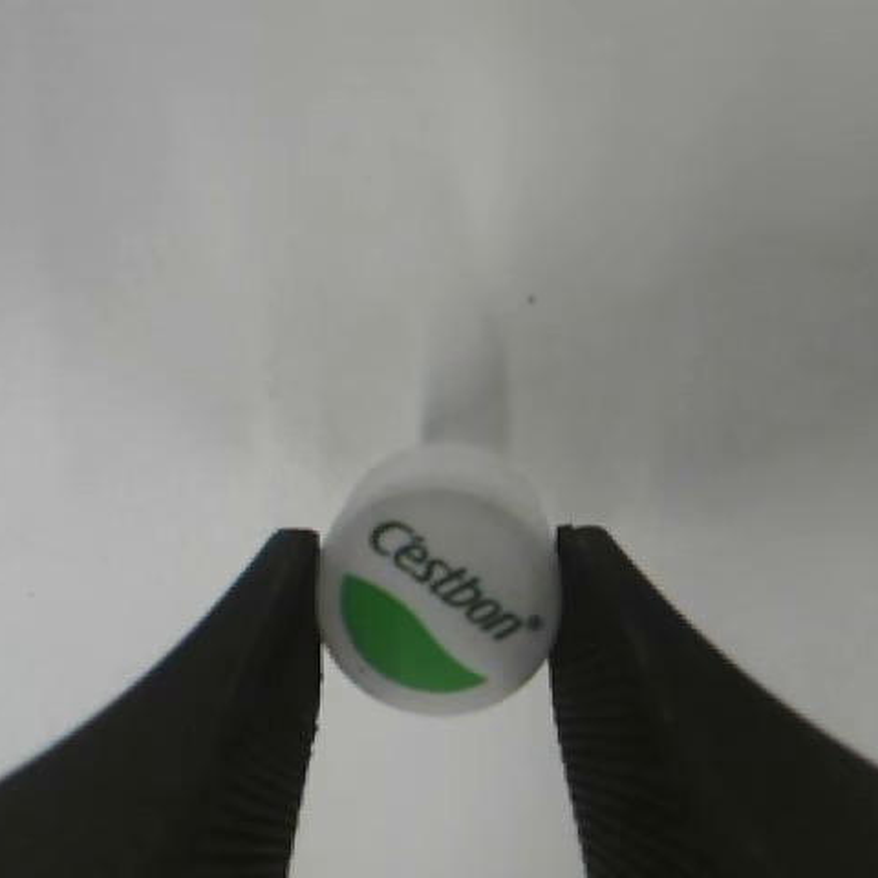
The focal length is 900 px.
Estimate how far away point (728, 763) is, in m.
0.069
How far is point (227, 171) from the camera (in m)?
0.133
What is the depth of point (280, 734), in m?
0.093
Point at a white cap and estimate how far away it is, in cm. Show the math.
Location: (438, 577)
Edges: (319, 579), (556, 579)
Span in pixels = 556 - 319 = 237 px
True span: about 2.9 cm
Depth = focal length * true span / span in pixels = 900 * 2.9 / 237 = 11.0 cm
